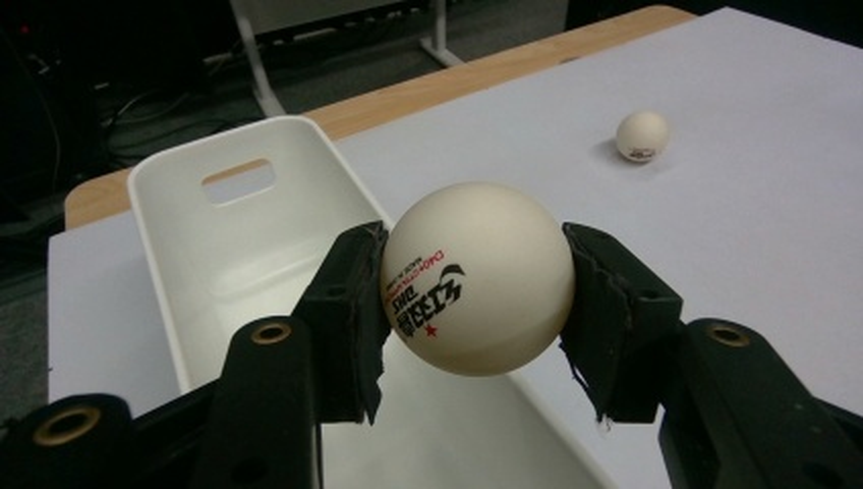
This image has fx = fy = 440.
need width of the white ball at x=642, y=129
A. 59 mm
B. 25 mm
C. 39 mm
C
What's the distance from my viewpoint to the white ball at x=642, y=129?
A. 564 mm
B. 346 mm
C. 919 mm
B
